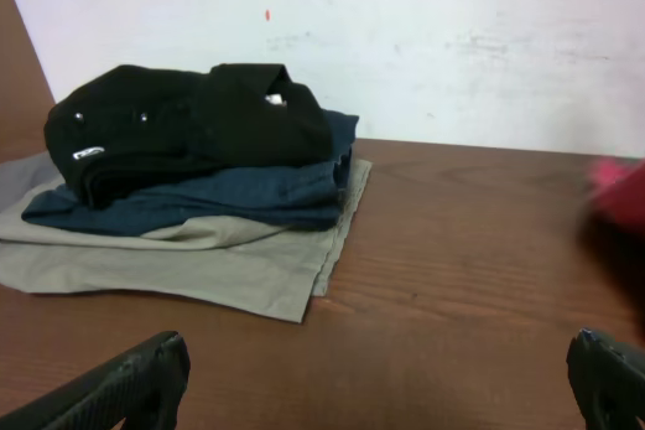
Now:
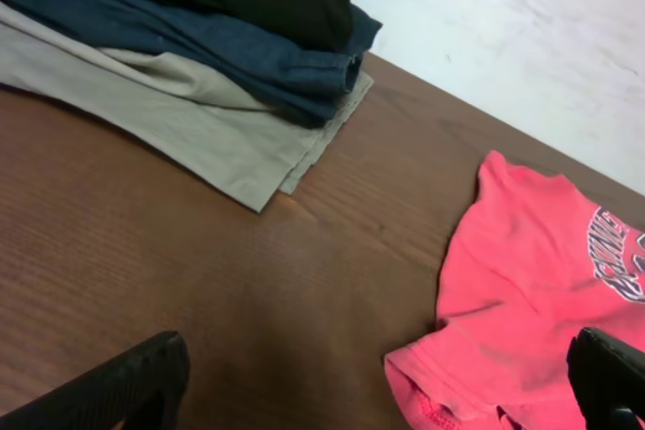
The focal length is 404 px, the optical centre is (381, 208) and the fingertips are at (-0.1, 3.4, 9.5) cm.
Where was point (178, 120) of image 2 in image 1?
[213, 269]
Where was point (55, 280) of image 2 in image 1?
out of view
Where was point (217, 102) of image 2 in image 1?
[240, 240]
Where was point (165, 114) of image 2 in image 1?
[201, 268]
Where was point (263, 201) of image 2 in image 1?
[301, 311]
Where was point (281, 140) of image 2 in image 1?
[303, 251]
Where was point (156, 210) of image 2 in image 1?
[215, 351]
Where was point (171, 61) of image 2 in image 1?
[194, 224]
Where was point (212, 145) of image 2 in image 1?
[245, 279]
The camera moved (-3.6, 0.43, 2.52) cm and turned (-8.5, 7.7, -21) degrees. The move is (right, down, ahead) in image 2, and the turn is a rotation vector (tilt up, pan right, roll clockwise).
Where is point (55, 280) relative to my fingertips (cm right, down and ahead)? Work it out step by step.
In image 1: out of view, so can't triangulate
Estimated depth ≈ 19.2 cm
Right of the camera ≈ -15.8 cm
Down from the camera ≈ 3.5 cm
From the fingertips = (right, down, depth) − fingertips = (-15.8, 3.5, 19.2) − (-0.1, 3.4, 9.5) = (-15.7, 0.1, 9.7) cm
If I closed now, would that point be between the fingertips? no
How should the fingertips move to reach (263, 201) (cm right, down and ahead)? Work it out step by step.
In image 1: (301, 311)
Lens distortion: small
Corrected for the turn = (301, 311) rotated by (8.5, -7.7, 21) degrees = (224, 207)
Disparity in x = 224 − 263 = -39 px
Pixels from centre = 224 − 381 = -157 px
Depth = (focal length × move right − pixels from centre × move ahead) ÷ disparity = (404 × (-3.6) − (-157) × 2.52) ÷ (-39) = (-1454.4 − (-395.64)) ÷ (-39) = -1058.76 ÷ (-39) = 27.1 cm
Right of the camera = (x − centre x) × depth ÷ focal length = (263 − 381) × 27.1 ÷ 404 = -7.9 cm
Down from the camera = (y − centre y) × depth ÷ focal length = (201 − 208) × 27.1 ÷ 404 = -0.5 cm
From the fingertips = (right, down, depth) − fingertips = (-7.9, -0.5, 27.1) − (-0.1, 3.4, 9.5) = (-7.8, -3.9, 17.6) cm
If I closed now, would that point be between the fingertips? no
